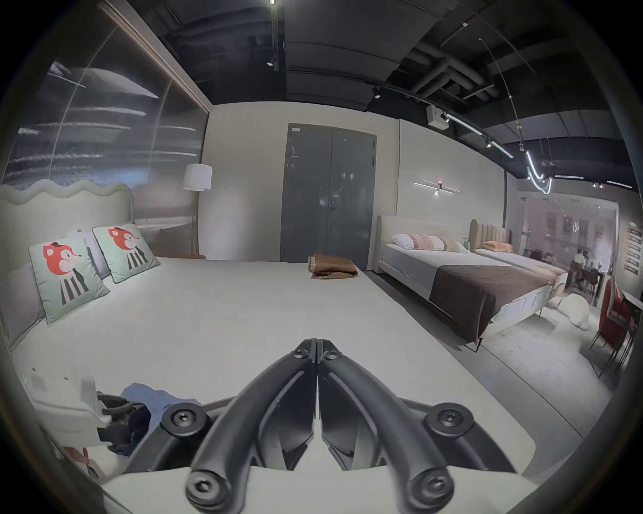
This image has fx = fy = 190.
Point 372,167 is how far from the camera? The estimated depth of point 372,167 from the camera is 9.3 feet.
Point 435,151 is how far from the camera? The estimated depth of point 435,151 from the camera is 9.4 feet.
Point 314,258 is how far from the camera? The estimated depth of point 314,258 from the camera is 4.3 feet.
Point 476,289 is how far from the camera? The estimated depth of point 476,289 from the camera is 3.6 feet.
Point 229,215 is how far from the camera? The estimated depth of point 229,215 from the camera is 8.7 feet.
Point 327,157 is how far from the camera? The estimated depth of point 327,157 from the camera is 8.8 feet.
I want to know how far point 294,146 is from the camera. From where the picture was taken, point 294,146 is about 8.5 feet away.
